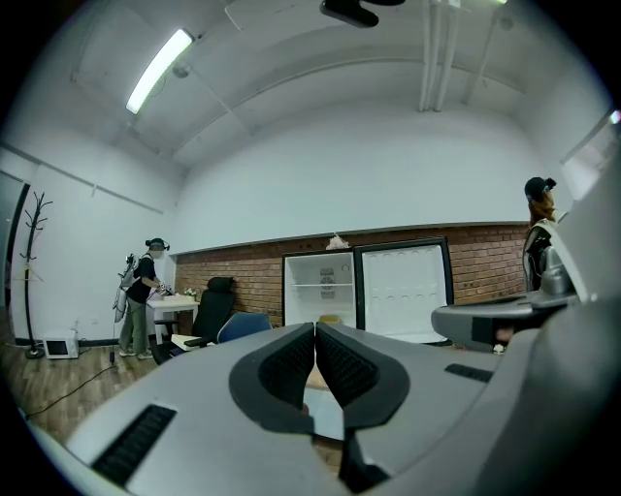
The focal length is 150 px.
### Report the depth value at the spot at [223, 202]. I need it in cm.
160.5

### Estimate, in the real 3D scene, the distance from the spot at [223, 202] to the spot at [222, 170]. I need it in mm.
619

